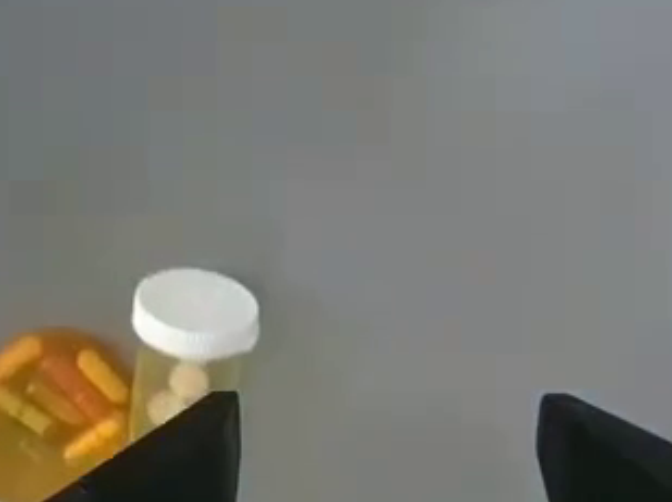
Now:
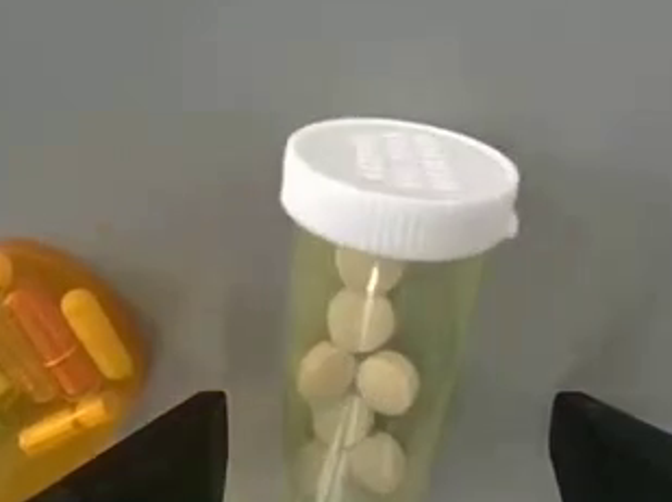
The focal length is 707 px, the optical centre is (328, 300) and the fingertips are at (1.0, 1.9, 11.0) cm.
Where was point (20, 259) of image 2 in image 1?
[45, 338]
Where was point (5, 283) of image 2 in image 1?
[37, 355]
